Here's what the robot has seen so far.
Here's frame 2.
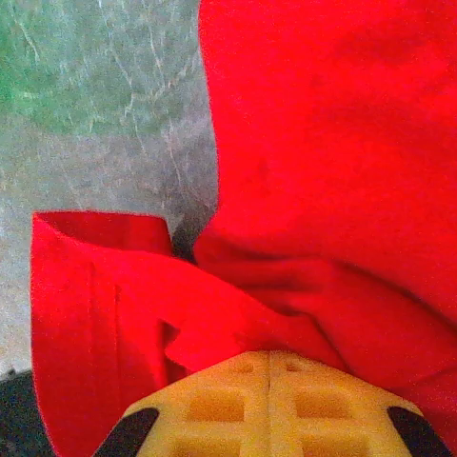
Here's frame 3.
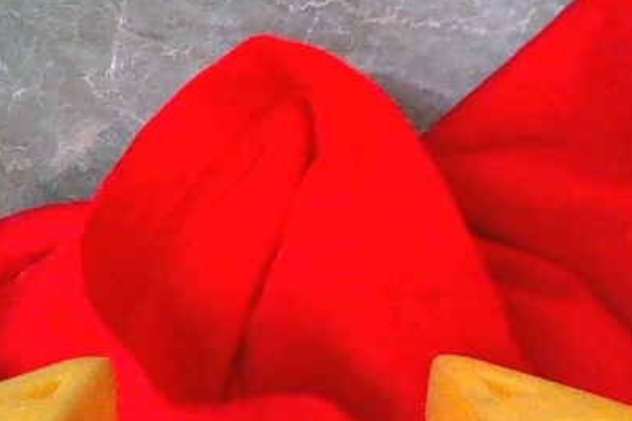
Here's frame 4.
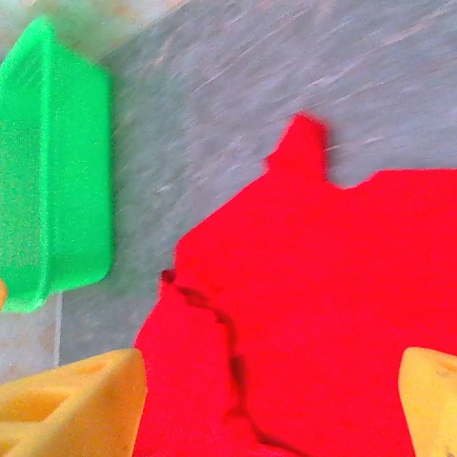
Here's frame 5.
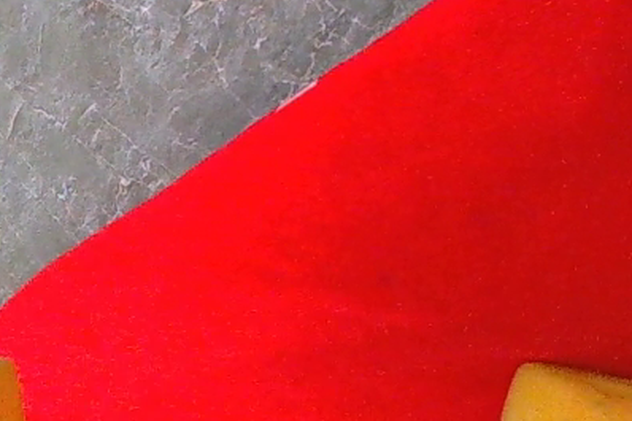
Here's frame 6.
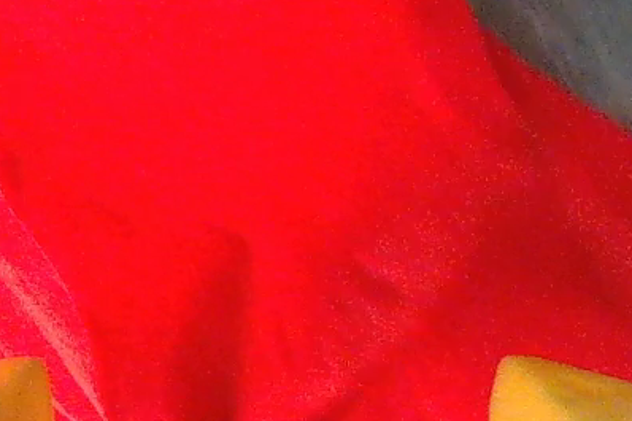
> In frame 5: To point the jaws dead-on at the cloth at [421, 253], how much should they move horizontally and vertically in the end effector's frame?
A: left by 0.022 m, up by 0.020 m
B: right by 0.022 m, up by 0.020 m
B
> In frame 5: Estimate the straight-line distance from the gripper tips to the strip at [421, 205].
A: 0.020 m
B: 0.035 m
B
